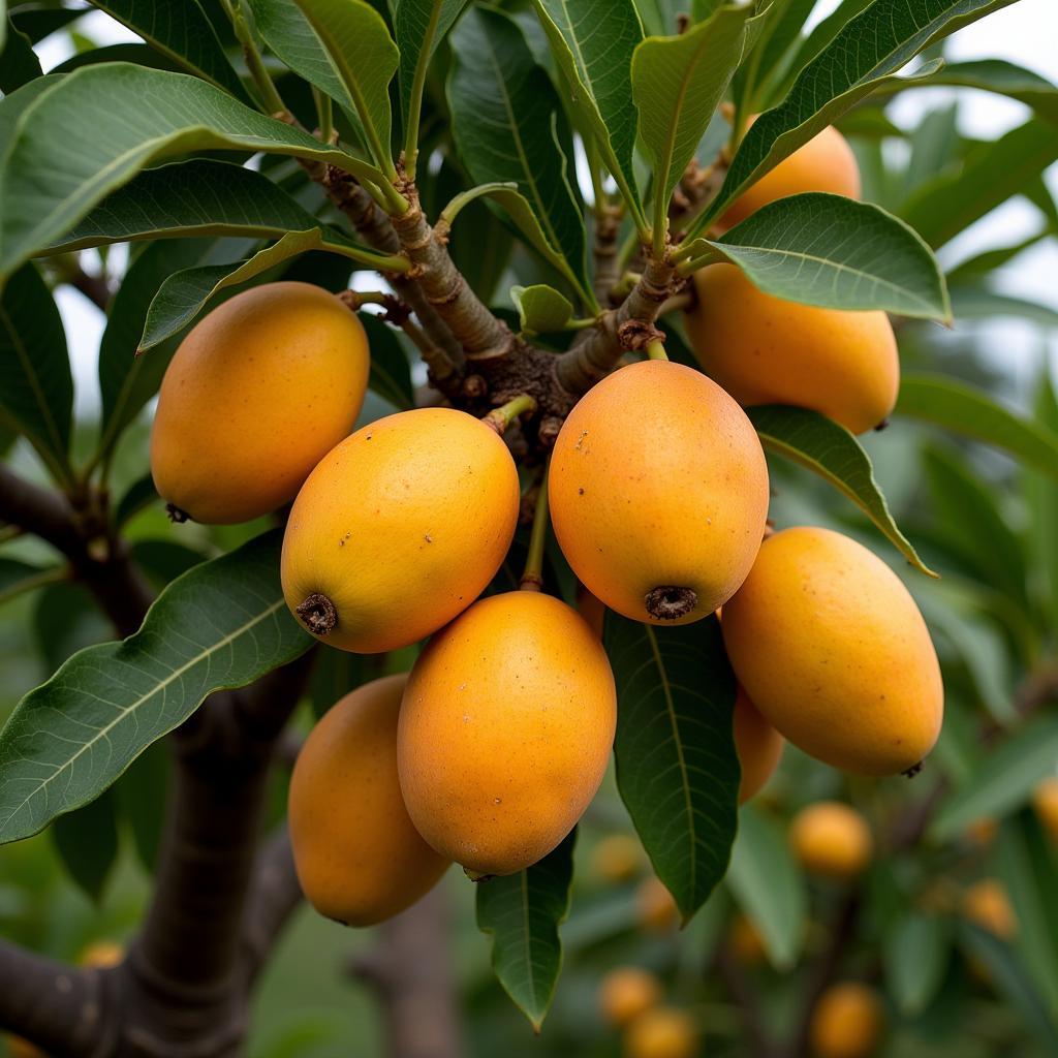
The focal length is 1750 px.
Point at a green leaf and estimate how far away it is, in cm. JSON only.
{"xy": [676, 750], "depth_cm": 55.4}
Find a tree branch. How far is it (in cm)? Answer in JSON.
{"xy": [447, 284], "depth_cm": 52.5}
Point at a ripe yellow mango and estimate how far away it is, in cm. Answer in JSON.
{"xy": [505, 732], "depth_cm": 47.9}
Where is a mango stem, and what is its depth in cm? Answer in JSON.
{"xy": [536, 540], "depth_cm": 54.1}
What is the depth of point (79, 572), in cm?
65.7
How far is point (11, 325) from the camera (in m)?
0.620
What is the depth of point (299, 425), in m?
0.512
